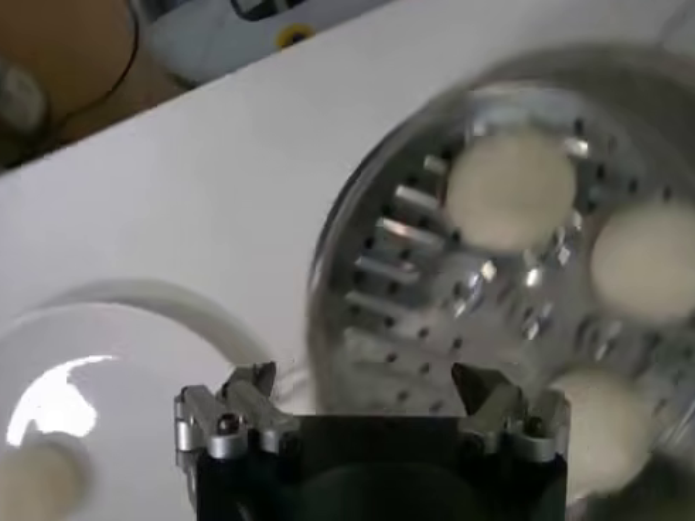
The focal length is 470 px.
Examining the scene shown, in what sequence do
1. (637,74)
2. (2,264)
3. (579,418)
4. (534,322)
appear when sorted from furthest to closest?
(2,264) → (534,322) → (579,418) → (637,74)

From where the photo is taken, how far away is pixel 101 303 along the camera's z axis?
415mm

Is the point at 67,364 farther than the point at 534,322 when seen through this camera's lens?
Yes

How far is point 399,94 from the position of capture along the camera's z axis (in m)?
0.443

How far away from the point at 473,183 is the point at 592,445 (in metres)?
0.171

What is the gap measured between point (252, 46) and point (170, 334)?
67.3 cm

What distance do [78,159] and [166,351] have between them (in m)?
0.195

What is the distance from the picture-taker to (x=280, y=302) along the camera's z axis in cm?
45.2

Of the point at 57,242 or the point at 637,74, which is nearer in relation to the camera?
the point at 637,74

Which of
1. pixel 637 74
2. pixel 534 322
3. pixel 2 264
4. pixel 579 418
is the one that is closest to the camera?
pixel 637 74

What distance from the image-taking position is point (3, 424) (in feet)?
1.433

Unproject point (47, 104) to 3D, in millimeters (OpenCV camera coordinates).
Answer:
(-715, -372, 1107)

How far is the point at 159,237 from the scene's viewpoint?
439 millimetres

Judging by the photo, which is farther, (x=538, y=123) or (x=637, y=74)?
(x=538, y=123)

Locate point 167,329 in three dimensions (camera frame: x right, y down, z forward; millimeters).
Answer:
(-163, 62, 422)

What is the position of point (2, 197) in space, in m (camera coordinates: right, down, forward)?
(-0.318, -0.058, 0.426)

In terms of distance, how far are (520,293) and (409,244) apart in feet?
0.266

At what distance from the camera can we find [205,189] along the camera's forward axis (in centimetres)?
43.9

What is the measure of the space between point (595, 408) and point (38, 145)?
4.232ft

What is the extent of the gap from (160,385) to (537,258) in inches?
13.90

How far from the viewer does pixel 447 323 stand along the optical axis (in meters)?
0.308

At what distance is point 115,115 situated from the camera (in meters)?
1.052

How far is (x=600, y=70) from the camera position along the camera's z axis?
24.7cm
